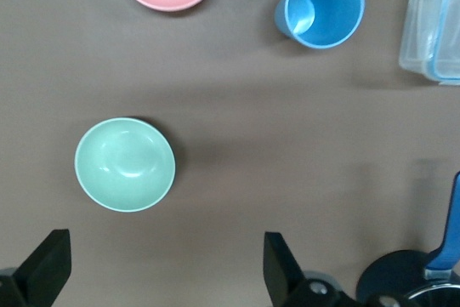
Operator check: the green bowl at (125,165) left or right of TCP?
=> left
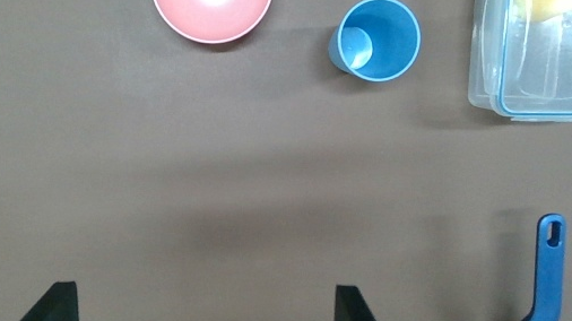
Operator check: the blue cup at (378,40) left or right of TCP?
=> right
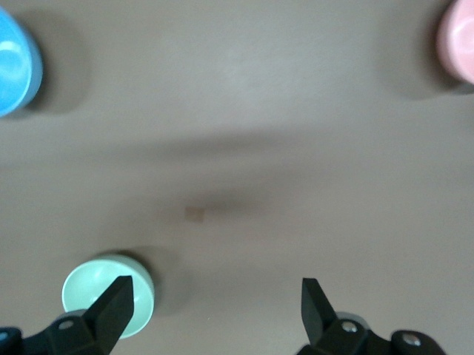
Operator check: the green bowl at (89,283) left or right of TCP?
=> left
